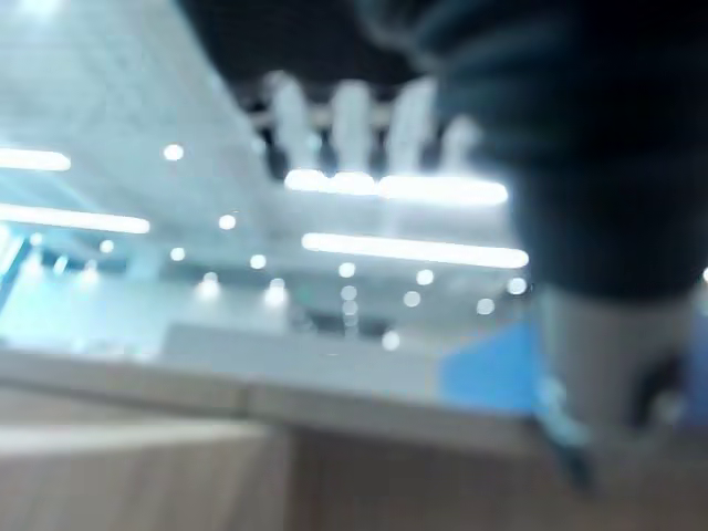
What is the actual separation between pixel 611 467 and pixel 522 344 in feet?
0.30

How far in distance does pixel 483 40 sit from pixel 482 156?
0.02 meters

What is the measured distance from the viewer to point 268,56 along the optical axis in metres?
0.11

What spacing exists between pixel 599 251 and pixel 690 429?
0.19 m

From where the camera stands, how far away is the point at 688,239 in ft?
0.21

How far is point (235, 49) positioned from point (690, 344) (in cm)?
15.2

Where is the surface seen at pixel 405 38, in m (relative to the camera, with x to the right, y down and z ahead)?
(0.008, -0.046, 0.065)

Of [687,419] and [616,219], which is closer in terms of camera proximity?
[616,219]

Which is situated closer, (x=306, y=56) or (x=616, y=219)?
(x=616, y=219)

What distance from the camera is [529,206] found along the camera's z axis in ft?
0.23

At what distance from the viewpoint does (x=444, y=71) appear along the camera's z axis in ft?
0.21

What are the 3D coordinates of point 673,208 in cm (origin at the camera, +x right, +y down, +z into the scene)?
(5.5, -1.4, 6.1)

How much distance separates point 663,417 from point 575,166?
9.3 cm

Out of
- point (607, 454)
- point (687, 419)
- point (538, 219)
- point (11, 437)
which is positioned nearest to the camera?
point (538, 219)

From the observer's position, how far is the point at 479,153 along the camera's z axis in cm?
7.0

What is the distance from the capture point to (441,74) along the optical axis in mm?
64

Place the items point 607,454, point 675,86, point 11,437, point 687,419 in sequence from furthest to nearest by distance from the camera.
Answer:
point 687,419 → point 607,454 → point 11,437 → point 675,86

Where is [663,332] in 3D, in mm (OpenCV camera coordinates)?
(67, 10, 76)

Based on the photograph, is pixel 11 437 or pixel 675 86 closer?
pixel 675 86

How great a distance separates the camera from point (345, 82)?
11.7 cm

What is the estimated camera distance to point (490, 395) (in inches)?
9.12

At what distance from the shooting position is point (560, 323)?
0.08 meters

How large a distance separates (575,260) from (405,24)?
0.188 ft
